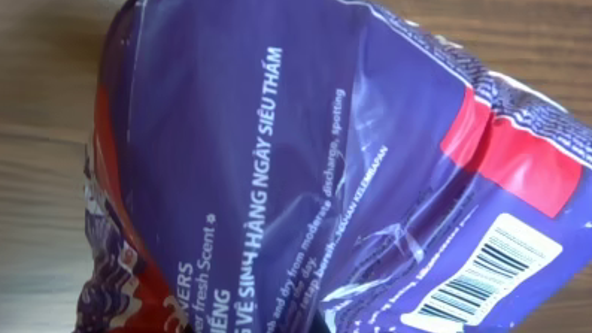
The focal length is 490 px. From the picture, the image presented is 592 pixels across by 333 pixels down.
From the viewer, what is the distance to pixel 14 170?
21.3cm

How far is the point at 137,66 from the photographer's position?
79mm

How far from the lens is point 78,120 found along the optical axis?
0.716 feet

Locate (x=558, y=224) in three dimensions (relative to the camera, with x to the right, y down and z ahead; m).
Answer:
(0.057, 0.013, 0.113)

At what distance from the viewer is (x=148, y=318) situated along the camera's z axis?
0.091 m

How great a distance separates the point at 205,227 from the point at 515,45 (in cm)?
28.1

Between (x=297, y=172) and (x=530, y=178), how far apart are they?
0.055 meters

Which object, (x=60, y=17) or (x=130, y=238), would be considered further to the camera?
(x=60, y=17)

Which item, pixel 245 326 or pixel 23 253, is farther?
pixel 23 253

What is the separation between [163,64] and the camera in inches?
3.11

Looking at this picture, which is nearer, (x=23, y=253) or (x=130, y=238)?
(x=130, y=238)

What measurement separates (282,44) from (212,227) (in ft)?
0.111

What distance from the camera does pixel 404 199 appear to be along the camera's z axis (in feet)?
0.323

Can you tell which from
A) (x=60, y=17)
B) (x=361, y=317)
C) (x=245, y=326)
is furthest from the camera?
(x=60, y=17)

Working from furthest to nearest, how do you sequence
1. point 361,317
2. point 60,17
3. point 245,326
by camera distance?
1. point 60,17
2. point 361,317
3. point 245,326

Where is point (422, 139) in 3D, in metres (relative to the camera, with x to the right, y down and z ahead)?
(0.024, -0.005, 0.098)

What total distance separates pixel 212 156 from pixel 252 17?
0.085ft

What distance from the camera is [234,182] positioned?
0.077 metres

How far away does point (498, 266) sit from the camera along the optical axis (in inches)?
4.50

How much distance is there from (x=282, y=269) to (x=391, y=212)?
0.093ft

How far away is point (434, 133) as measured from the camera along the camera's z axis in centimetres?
9.9

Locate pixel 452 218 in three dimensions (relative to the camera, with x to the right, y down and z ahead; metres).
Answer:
(0.032, 0.011, 0.106)

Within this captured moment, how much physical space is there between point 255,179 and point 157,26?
31 millimetres
